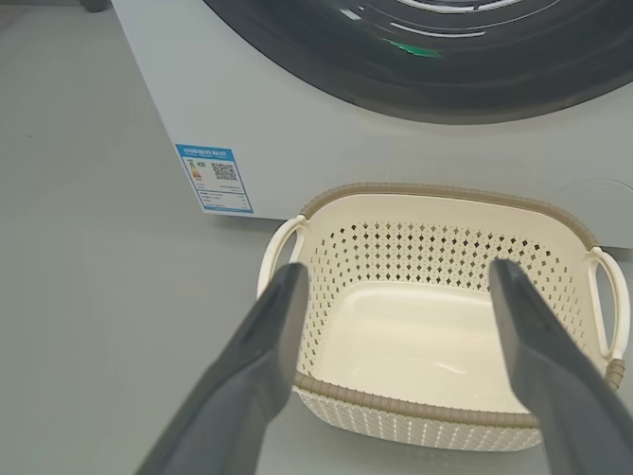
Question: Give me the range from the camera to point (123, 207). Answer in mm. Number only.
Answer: 672

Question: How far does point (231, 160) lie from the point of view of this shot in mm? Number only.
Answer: 531

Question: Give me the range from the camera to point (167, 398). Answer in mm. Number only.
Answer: 486

